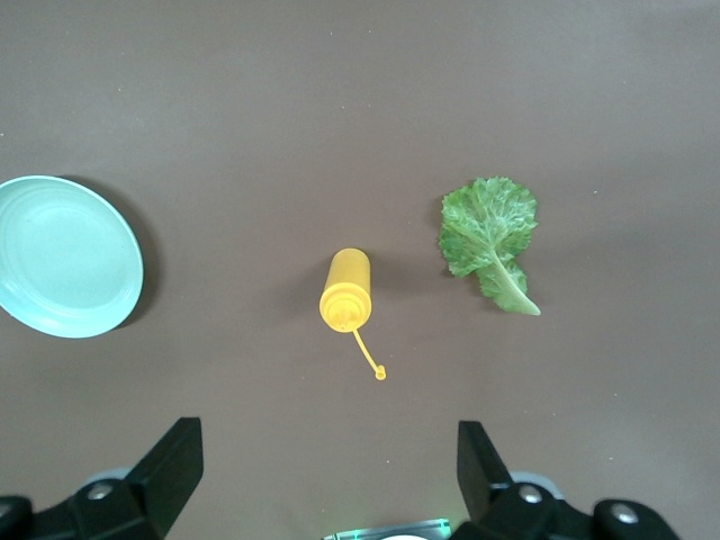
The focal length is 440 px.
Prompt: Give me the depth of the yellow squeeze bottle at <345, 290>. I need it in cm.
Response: 39.1 centimeters

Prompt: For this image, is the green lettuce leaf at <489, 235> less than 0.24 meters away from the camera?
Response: no

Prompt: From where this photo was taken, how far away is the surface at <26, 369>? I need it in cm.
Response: 58.3 centimeters

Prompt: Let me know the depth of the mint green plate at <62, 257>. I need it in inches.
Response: 20.7 inches

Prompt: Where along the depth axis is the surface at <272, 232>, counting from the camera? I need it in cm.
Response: 51.6 centimeters

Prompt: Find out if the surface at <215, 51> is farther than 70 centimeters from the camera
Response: no

